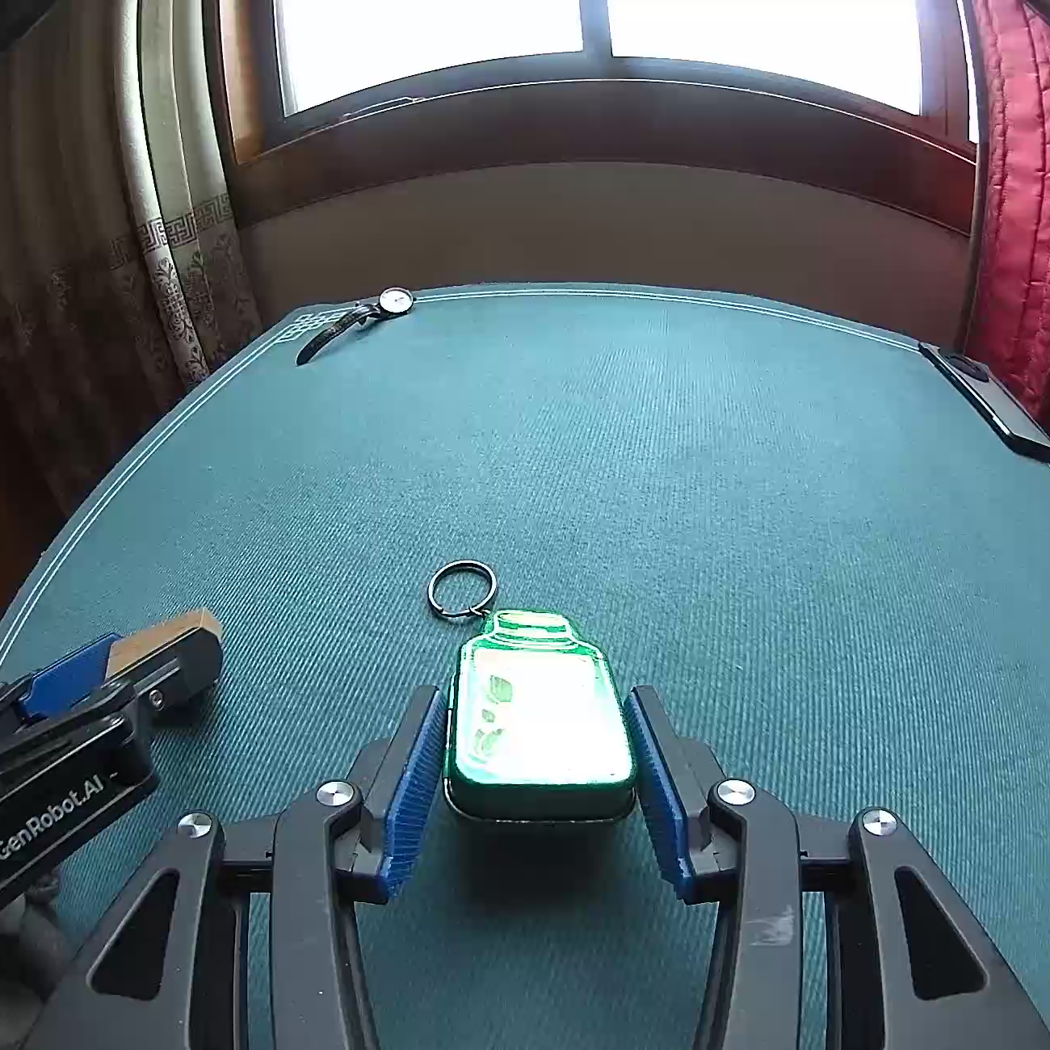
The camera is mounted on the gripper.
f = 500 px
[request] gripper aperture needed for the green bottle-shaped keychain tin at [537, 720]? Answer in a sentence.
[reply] The span of the green bottle-shaped keychain tin at [537, 720] from edge to edge is 3.9 cm.
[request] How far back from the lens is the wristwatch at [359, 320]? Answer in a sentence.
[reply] From where the picture was taken, the wristwatch at [359, 320] is about 37.5 cm away.
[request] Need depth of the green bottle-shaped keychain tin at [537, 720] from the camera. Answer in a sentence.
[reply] The camera sees the green bottle-shaped keychain tin at [537, 720] at a depth of 10.7 cm.
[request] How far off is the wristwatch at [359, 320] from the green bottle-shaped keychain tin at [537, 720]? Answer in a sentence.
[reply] As the crow flies, the green bottle-shaped keychain tin at [537, 720] to the wristwatch at [359, 320] is 39.8 cm.
